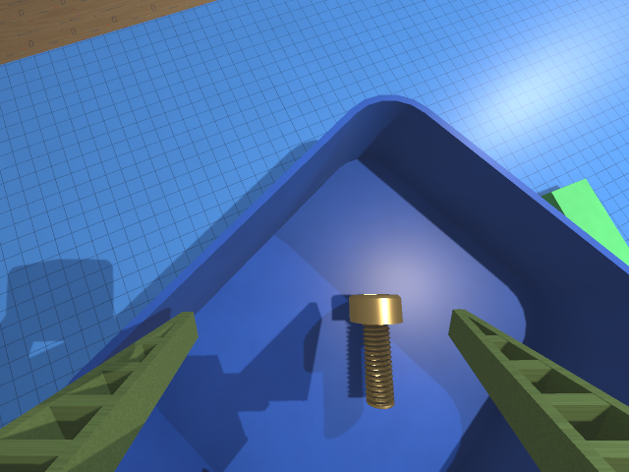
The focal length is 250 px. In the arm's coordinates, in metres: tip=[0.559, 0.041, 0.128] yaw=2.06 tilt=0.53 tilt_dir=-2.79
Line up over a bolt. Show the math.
Bolt: at (377, 343)
Going straight down, the gripper lands at: (312, 306)
Gap right in the image ≈ 0.044 m
Gap up in the image ≈ -0.023 m
Image right, in the arm's axes = (cos(yaw), sin(yaw)) = (cos(2.06), sin(2.06)) = (-0.470, 0.883)
Image up, in the arm's axes = (-sin(yaw), cos(yaw)) = (-0.883, -0.470)
Move = gap right × image right + gap up × image up = 0.044 × (-0.470, 0.883) + (-0.023) × (-0.883, -0.470) = (0.000, 0.050) m
Target = tip + move = (0.559, 0.041) + (0.000, 0.050) = (0.559, 0.091) m
Length of the move = √(0.000² + 0.050²) = 0.050 m
Lined up before moving (within 0.02 m)? 0.050 ≥ 0.02, so no
